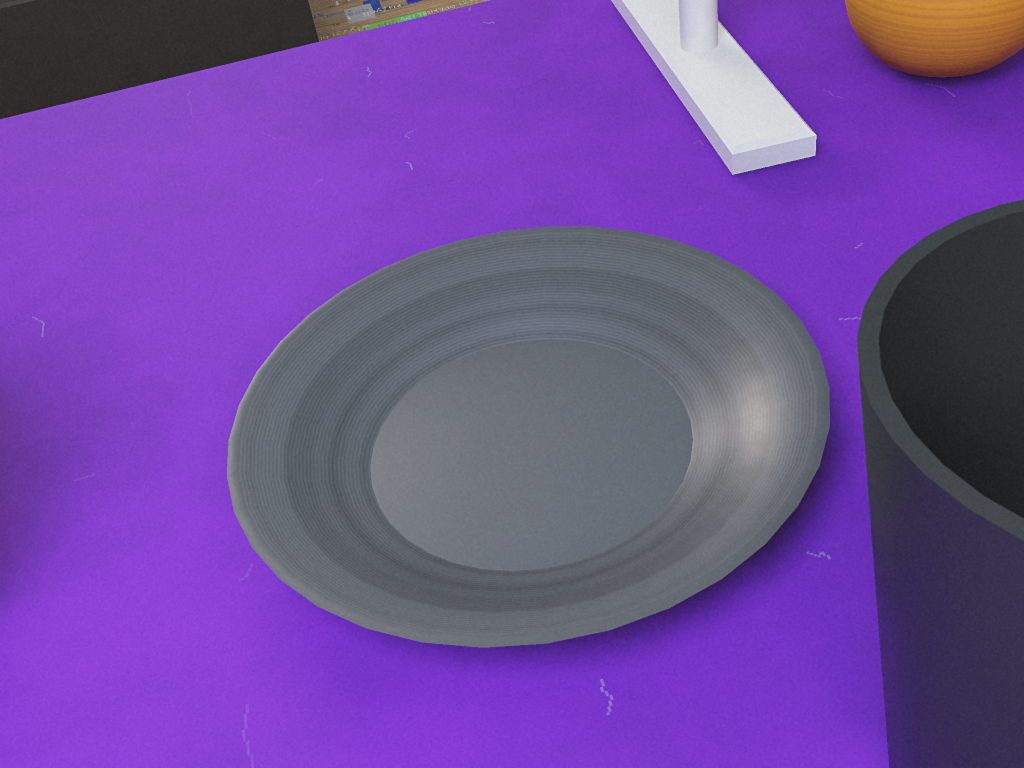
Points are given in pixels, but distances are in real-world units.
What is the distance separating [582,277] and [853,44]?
0.19 metres

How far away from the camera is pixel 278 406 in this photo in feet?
1.03

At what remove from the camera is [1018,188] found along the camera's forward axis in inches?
14.60

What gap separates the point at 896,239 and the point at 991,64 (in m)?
0.10

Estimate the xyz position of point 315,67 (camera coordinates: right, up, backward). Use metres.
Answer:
(-0.088, 0.141, -0.512)

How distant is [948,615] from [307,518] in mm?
168

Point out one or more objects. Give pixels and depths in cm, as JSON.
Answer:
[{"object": "plate", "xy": [528, 436], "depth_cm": 31.1}]

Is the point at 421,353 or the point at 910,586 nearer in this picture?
the point at 910,586

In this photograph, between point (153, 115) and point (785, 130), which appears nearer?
point (785, 130)

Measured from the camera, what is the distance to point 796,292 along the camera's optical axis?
347 mm

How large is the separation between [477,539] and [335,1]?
2114 mm

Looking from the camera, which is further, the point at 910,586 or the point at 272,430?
the point at 272,430

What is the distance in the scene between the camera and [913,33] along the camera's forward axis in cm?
39.8

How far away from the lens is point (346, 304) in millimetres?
341

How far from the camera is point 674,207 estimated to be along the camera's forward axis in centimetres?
39.0

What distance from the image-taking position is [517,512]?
29.1 cm

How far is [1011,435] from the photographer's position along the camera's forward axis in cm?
20.9

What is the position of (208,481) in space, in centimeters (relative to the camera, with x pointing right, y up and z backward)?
(-8.5, -2.7, -32.1)
